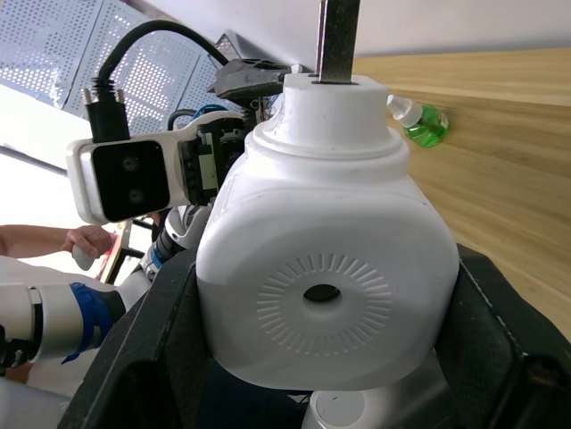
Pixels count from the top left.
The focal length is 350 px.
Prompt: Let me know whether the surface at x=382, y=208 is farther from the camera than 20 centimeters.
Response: No.

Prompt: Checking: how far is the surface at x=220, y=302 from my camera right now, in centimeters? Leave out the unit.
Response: 7.6

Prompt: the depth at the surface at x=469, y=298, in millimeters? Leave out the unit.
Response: 71

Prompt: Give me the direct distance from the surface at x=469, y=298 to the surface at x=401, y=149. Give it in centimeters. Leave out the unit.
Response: 3.4

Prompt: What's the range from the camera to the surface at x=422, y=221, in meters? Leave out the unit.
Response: 0.068

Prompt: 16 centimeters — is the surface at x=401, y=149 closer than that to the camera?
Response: Yes.

